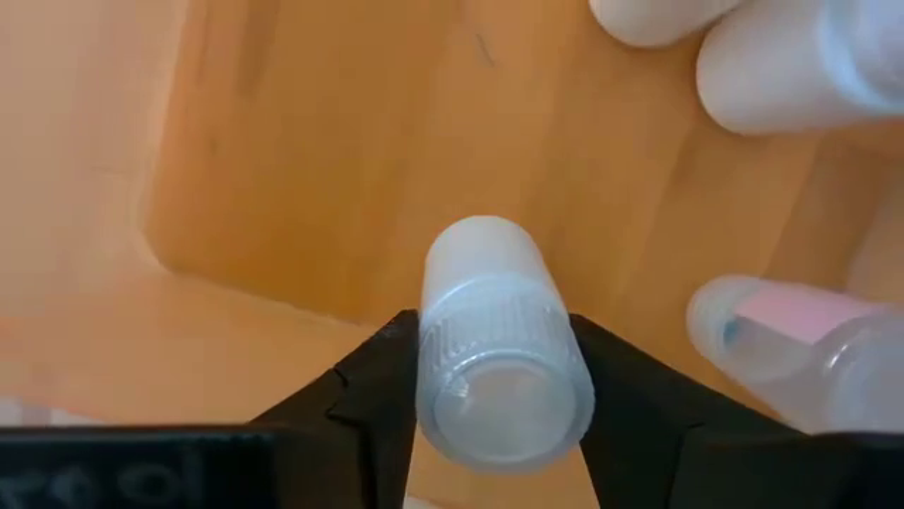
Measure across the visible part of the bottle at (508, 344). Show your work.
True size ≈ 3.0 cm
Edge pixels: (420, 344), (577, 344)
Size in the image = 577 - 420 = 157 px
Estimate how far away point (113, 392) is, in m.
0.158
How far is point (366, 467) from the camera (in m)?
0.063
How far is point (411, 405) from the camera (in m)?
0.091
